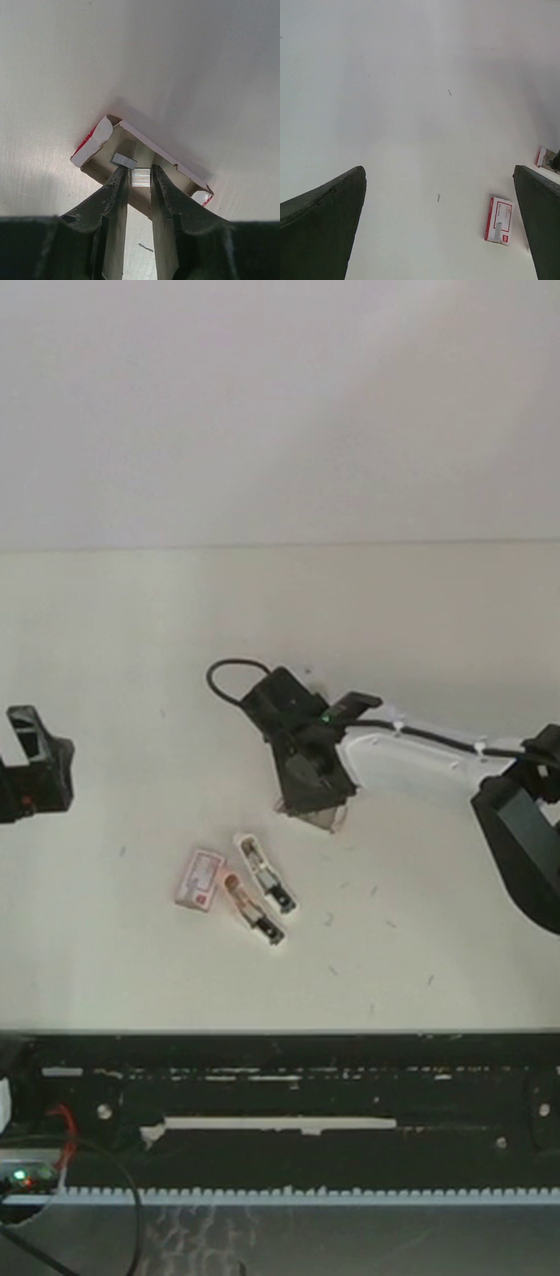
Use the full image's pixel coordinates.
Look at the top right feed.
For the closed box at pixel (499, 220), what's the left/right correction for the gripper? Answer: Right: 0.089 meters.
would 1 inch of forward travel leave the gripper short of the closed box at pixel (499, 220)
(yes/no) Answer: Yes.
